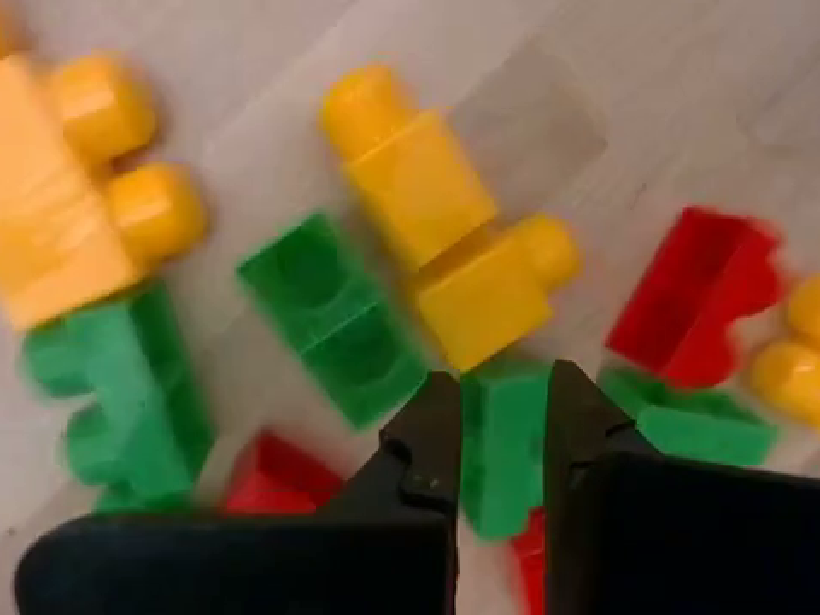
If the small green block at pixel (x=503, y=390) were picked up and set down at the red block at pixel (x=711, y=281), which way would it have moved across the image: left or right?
right
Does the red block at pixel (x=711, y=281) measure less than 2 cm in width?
no
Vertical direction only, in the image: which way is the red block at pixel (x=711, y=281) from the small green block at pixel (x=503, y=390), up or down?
up
